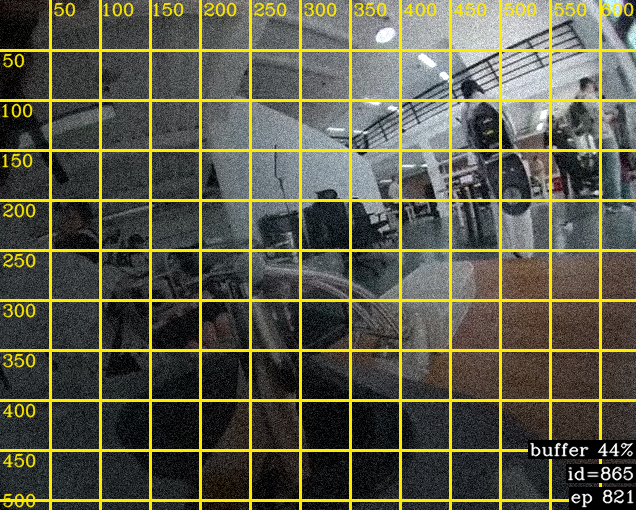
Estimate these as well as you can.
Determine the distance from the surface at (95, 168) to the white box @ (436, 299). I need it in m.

approx 4.16 m

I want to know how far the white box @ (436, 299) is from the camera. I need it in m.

The white box @ (436, 299) sits about 0.37 m away.

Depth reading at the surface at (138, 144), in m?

The camera is 1.88 m from the surface at (138, 144).

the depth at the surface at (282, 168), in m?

Depth: 2.41 m.

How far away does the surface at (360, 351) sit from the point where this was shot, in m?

Somewhere near 0.41 m.

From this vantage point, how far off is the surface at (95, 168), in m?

It's about 1.82 m away.

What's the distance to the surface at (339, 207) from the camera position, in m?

It's about 2.82 m away.

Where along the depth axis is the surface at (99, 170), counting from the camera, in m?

Approximately 1.90 m.

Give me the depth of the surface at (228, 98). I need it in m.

I'd say 1.79 m.

